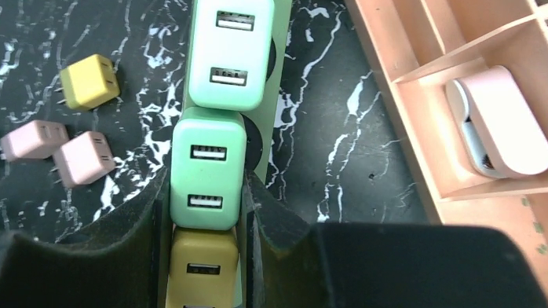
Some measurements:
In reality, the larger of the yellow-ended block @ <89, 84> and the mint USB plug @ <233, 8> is the yellow-ended block.
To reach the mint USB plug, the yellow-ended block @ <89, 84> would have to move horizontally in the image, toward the right.
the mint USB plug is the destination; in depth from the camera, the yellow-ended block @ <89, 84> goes closer
